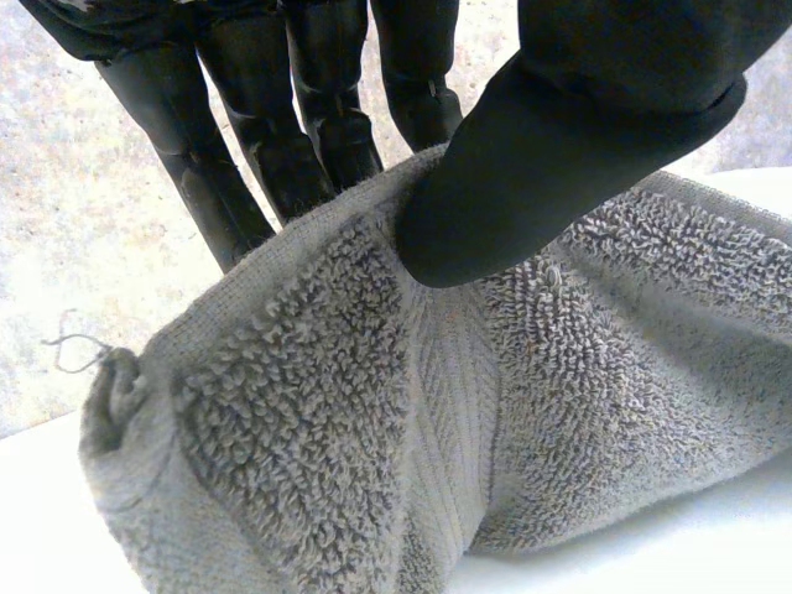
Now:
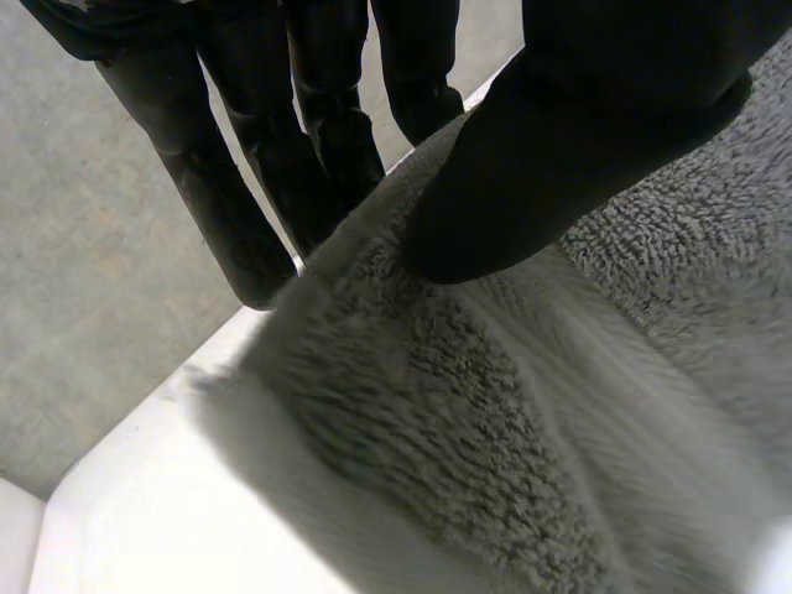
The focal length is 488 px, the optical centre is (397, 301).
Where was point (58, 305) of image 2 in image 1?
[70, 271]
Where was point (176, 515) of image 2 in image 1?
[51, 563]
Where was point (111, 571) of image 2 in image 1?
out of view
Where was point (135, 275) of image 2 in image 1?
[158, 273]
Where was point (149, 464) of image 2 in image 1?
[64, 480]
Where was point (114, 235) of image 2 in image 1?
[157, 227]
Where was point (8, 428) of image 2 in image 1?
out of view
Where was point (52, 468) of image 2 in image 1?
out of view
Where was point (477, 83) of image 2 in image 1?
hidden
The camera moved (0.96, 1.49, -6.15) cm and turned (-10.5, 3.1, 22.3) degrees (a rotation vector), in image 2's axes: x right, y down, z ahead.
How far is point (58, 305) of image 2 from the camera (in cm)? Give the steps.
Match in image 1: (70, 271)
Lens distortion: small
Without the rotation = (70, 271) rotated by (10.5, -3.1, -22.3) degrees = (26, 318)
Shift in x = 26 - 58 = -32 px
Pixels from centre = 26 - 397 = -371 px
Depth = (focal length * move right - pixels from centre * move ahead) / shift = (488 * 0.96 - (-371) * (-6.15)) / (-32) = (468.48 - 2281.65) / (-32) = -1813.17 / (-32) = 56.7 cm
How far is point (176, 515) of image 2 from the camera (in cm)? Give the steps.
Match in image 1: (51, 563)
Lens distortion: small
Without the rotation = (51, 563) rotated by (10.5, -3.1, -22.3) degrees = (150, 571)
Shift in y = 571 - 515 = 56 px
Pixels from centre = 571 - 301 = 270 px
Depth = (focal length * move down - pixels from centre * move ahead) / shift = (488 * 1.49 - 270 * (-6.15)) / 56 = (727.12 - (-1660.5)) / 56 = 2387.62 / 56 = 42.6 cm
